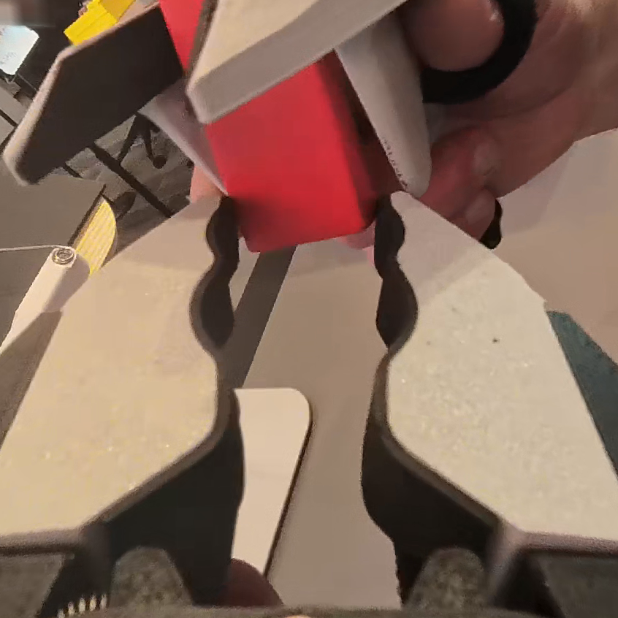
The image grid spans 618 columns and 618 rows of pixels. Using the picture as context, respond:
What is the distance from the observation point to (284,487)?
14.64 inches

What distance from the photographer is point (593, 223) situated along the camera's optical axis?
34.0 centimetres

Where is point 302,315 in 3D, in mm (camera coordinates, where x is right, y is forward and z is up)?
(-4, 462, -2)

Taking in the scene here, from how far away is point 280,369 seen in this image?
0.44 metres

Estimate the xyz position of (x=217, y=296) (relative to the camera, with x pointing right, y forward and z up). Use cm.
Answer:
(-1.6, 10.3, 0.3)

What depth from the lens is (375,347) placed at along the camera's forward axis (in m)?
0.39

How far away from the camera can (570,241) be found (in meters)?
0.34

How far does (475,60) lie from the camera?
0.414 feet

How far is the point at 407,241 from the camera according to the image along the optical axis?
4.27 inches

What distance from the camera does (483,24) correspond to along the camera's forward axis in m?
0.12

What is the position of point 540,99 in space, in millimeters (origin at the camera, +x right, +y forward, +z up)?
(76, 186, 69)

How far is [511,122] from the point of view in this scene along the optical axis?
0.620 feet
